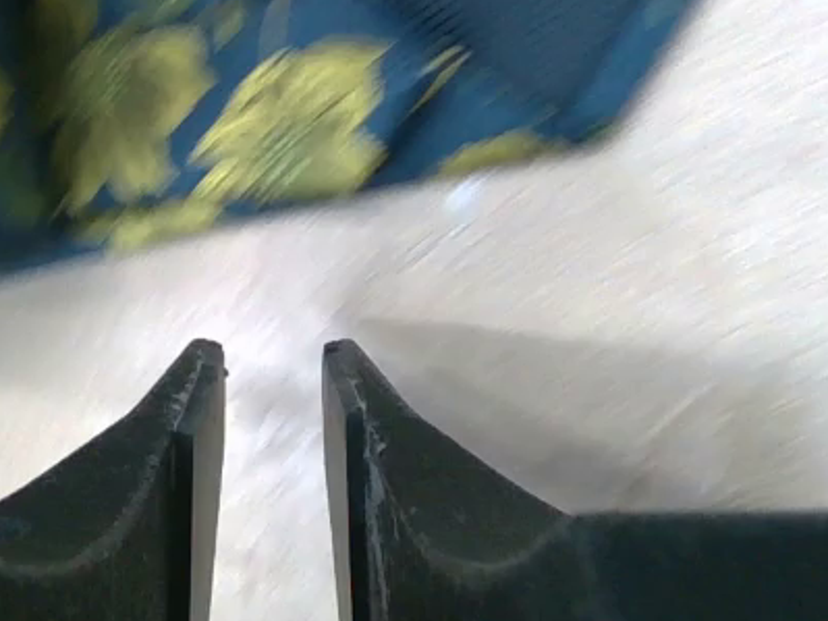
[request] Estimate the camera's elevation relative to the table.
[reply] It's 15.4 cm up.
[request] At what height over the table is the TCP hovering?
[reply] I'd estimate 2.3 cm.
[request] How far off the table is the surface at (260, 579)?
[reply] Its height is 0.0 cm.
